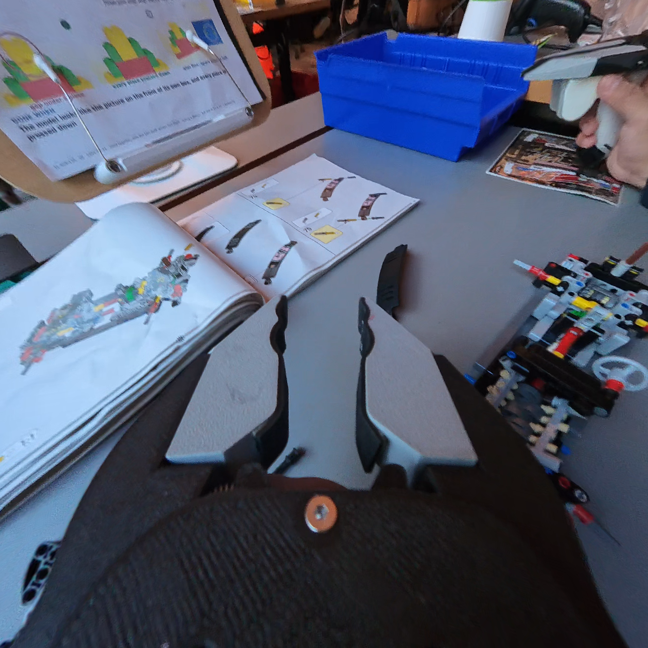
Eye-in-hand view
What distance is the curved black panel at <392, 280> from the camera at? -> 25.2 centimetres
What depth does the camera see the open manual at <140, 298> at? -> 22.7 centimetres
Please report the distance between the lens and the spot at <86, 190>. -> 27.1 centimetres
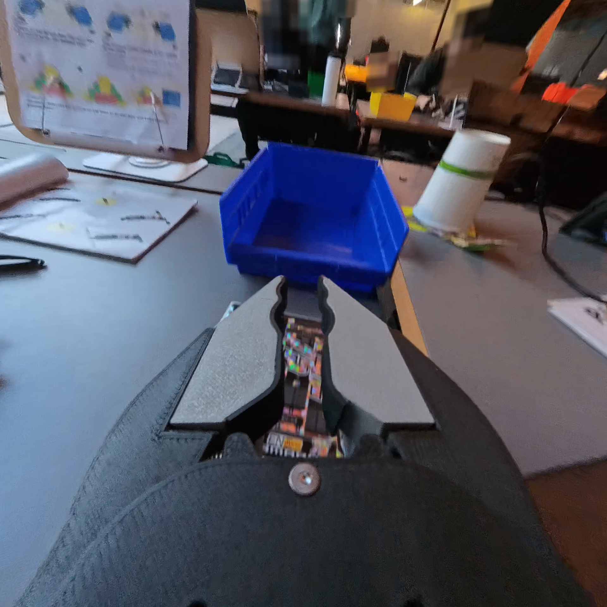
What distance is the spot at <69, 181> from the camera at? -> 47.5 centimetres
What depth does the camera see the printed card at <302, 377> at? -> 25.0 centimetres
Please report the distance between the lens and the spot at <388, 496>. -> 4.7 centimetres
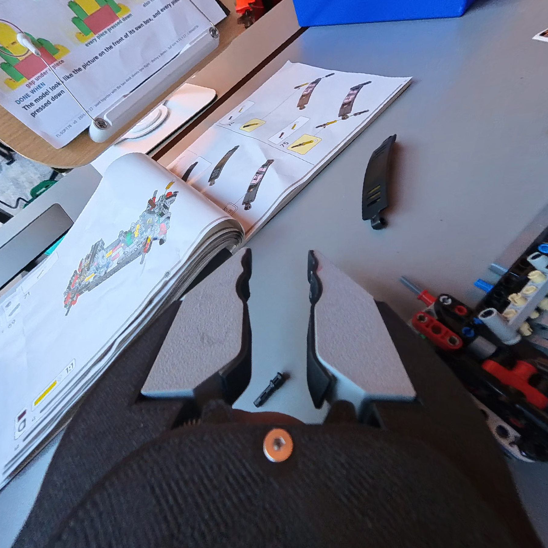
What distance is the spot at <356, 138> from the camera at? -> 25.0 centimetres
What depth does the camera see the small black plastic pin at <271, 388> at? -> 15.3 centimetres
Please report the distance between the lens and the grey tabletop at <462, 115>. -> 21.9 centimetres
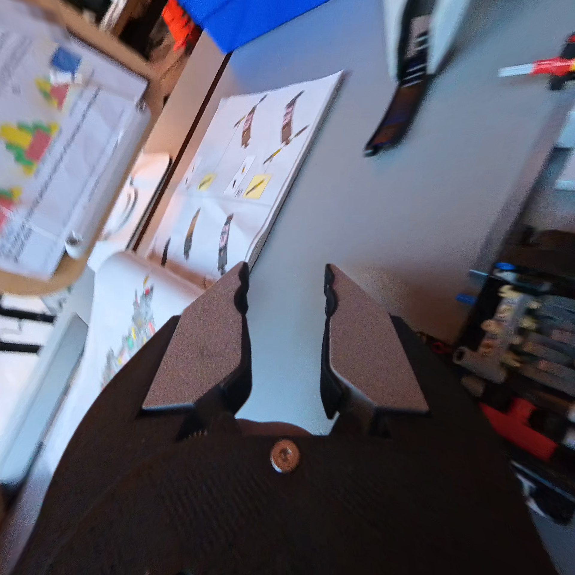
What distance is the open instruction booklet at <249, 161> from the camera at? -> 27.5 centimetres
What depth does the camera see the counter at <389, 186> at? -> 17.8 centimetres
Please report the distance between the lens and the cardboard box at <130, 62>. -> 32.1 centimetres
